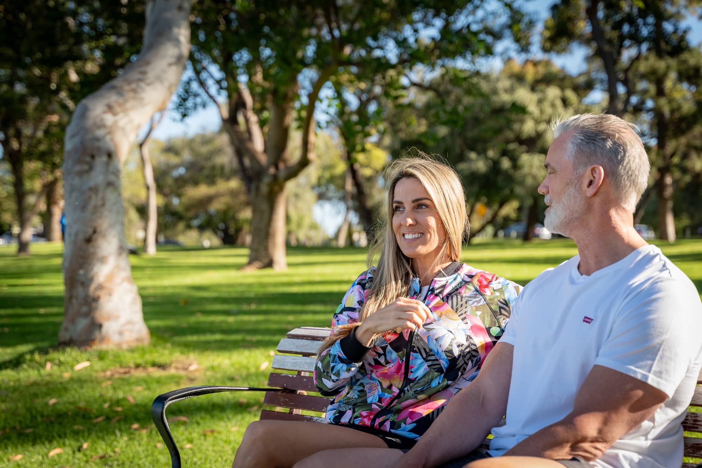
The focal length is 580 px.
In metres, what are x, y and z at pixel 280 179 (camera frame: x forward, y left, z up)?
(17.31, 2.09, 1.61)

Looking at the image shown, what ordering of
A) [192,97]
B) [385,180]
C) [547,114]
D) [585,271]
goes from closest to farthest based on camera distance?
1. [585,271]
2. [385,180]
3. [192,97]
4. [547,114]

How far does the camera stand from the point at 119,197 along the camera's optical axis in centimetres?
714

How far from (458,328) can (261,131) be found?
17664 millimetres

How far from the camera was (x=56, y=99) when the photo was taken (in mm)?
16781

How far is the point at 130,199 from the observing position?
49.0 meters

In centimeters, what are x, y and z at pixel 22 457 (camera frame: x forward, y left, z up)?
(436, 245, -167)

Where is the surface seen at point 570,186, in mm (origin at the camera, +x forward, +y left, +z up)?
(2105, -790, 171)

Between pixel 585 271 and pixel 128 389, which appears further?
pixel 128 389

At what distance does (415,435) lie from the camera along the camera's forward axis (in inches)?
99.4

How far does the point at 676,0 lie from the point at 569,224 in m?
27.0

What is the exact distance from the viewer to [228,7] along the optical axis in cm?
1470

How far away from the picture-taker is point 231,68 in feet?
50.7

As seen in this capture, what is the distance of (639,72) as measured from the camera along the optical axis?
2844 centimetres

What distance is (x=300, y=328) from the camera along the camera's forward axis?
3.67 metres

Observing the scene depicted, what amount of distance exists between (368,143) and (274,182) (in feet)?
41.0

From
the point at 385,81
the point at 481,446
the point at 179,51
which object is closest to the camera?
the point at 481,446

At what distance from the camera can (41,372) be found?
6.50m

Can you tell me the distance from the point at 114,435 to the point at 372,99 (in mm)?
21709

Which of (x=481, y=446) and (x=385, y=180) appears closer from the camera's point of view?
(x=481, y=446)

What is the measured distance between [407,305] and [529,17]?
17.7m

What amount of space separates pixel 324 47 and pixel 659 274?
13.5 meters

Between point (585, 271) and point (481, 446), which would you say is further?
point (481, 446)
